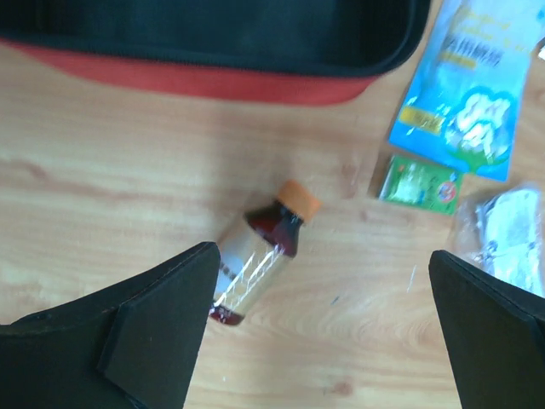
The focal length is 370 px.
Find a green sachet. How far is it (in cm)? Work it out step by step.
Position in the image: (421, 185)
Endpoints: (386, 177), (458, 194)
Span in the image = sqrt((458 - 386)**2 + (194 - 177)**2) = 74 px
Real span ~ 5.7 cm
Depth = focal length * real span / span in the image = 370 * 5.7 / 74 = 28.5 cm
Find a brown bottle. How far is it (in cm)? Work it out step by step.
Position in the image: (258, 243)
Endpoints: (229, 229), (279, 270)
Span in the image = sqrt((279 - 229)**2 + (270 - 229)**2) = 65 px
Real span ~ 4.2 cm
Depth = focal length * real span / span in the image = 370 * 4.2 / 65 = 23.9 cm
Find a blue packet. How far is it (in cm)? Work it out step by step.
Position in the image: (454, 127)
Endpoints: (425, 53), (523, 88)
Span in the image = sqrt((523 - 425)**2 + (88 - 53)**2) = 104 px
Real span ~ 7.6 cm
Depth = focal length * real span / span in the image = 370 * 7.6 / 104 = 27.0 cm
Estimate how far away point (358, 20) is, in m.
0.26
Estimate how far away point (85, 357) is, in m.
0.07
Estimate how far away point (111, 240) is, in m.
0.25
